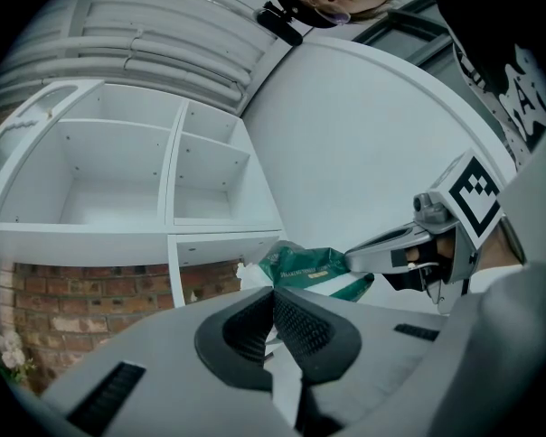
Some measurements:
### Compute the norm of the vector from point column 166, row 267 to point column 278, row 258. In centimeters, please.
46.0 centimeters

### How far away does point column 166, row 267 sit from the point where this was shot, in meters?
0.382 meters

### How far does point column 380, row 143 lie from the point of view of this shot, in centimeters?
43.6 centimeters

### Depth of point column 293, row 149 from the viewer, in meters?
0.777 meters

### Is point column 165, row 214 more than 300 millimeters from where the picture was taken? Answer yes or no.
no

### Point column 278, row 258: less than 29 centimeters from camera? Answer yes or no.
yes

